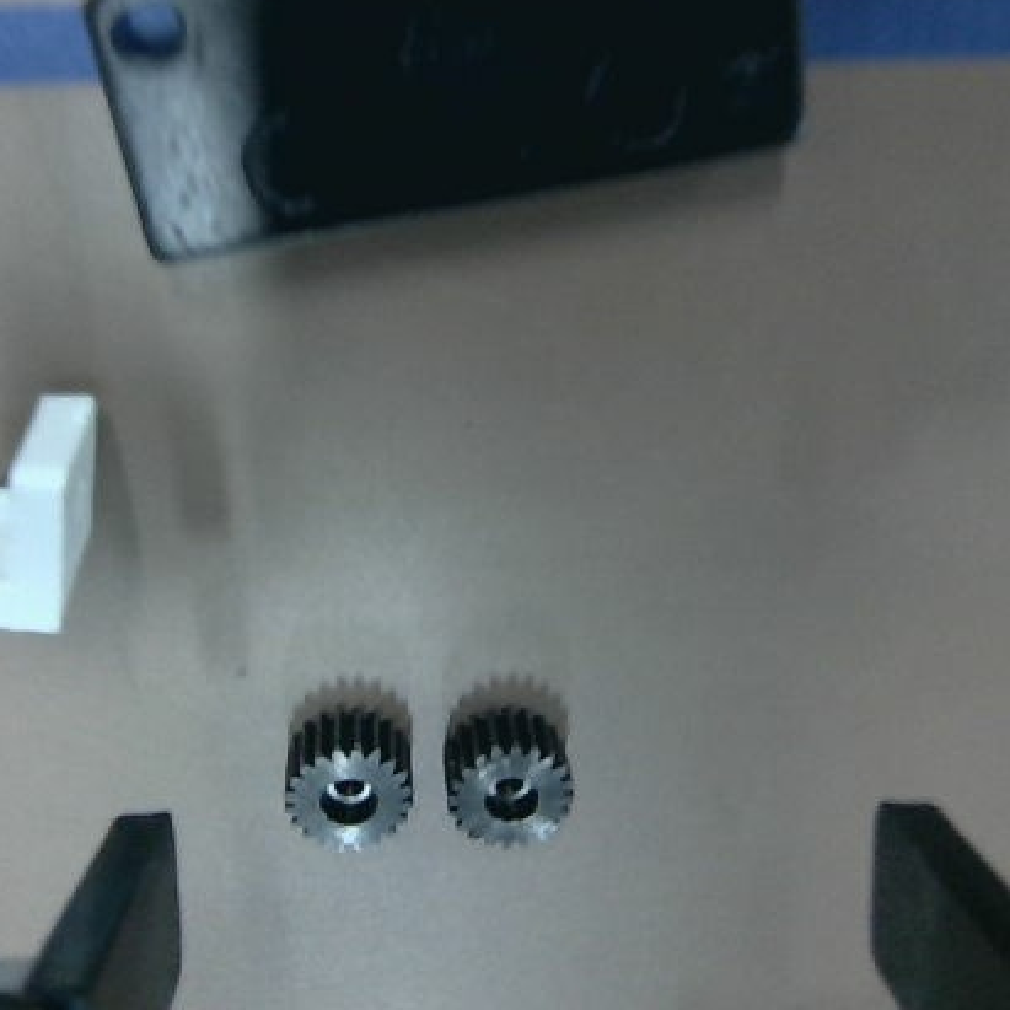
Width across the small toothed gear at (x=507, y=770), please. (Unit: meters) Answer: 0.020
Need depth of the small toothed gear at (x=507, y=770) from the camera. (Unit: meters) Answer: 0.191
